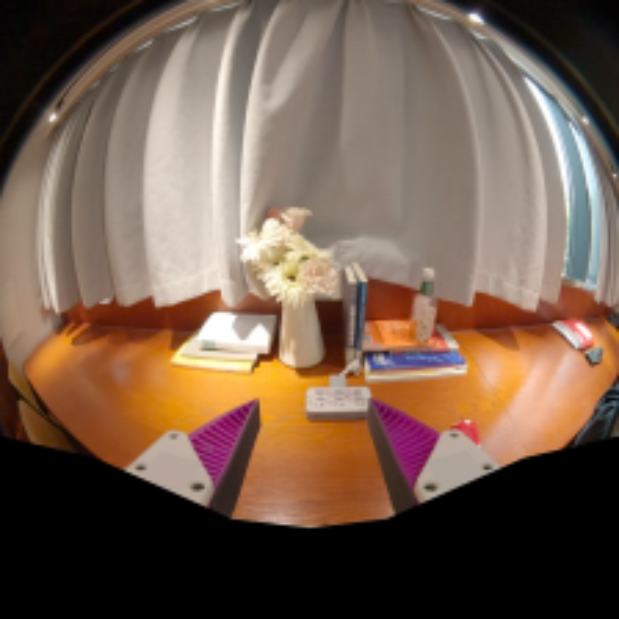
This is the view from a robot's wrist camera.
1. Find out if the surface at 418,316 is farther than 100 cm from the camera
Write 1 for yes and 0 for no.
0
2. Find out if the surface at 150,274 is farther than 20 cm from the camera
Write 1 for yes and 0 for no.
1
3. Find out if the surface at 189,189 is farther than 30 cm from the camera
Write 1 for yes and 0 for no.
1
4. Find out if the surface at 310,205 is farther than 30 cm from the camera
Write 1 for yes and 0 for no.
1
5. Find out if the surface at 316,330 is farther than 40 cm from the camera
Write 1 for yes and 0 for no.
1
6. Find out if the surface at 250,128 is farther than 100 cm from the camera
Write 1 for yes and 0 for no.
0
